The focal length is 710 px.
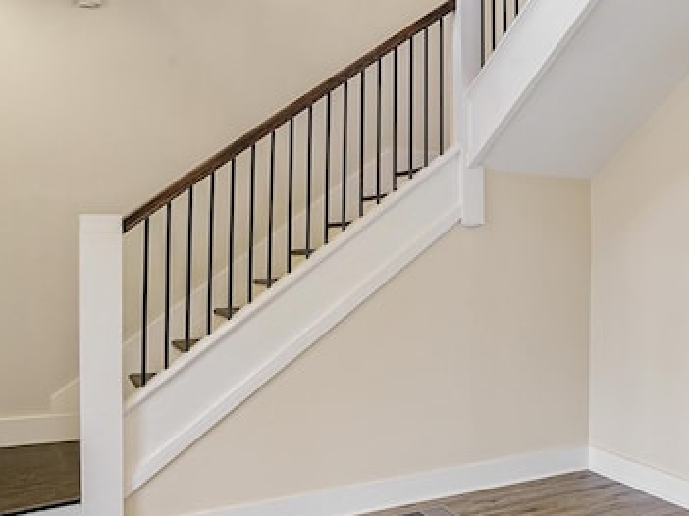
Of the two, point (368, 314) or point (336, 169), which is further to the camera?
point (336, 169)

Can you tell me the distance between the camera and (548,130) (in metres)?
3.68

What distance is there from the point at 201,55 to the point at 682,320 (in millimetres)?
3100

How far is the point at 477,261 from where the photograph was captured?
386 centimetres

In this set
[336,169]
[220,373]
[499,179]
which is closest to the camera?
[220,373]

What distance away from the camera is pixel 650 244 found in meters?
3.76

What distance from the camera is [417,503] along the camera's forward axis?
367 cm

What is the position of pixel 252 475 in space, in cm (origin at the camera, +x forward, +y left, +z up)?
(333, 41, -100)

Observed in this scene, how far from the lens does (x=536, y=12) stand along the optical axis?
10.8ft

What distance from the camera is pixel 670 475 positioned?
11.8 ft

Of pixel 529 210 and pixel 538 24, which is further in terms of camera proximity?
pixel 529 210

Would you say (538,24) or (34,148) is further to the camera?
(34,148)

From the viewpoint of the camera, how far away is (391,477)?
144 inches

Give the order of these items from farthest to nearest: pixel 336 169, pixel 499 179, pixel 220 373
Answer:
pixel 336 169, pixel 499 179, pixel 220 373

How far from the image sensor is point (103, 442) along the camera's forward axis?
3.01 meters

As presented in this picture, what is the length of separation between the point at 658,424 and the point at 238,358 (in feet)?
7.39

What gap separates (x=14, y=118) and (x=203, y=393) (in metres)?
1.85

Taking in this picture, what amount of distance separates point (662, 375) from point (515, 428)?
86 cm

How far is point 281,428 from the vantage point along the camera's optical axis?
339cm

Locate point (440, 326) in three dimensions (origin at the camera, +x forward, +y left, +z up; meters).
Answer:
(3.76, -0.52, -0.37)

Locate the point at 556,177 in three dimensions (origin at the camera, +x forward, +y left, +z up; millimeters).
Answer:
(4081, -1247, 472)

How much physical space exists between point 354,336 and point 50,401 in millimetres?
1741

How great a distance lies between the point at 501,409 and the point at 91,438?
213 centimetres
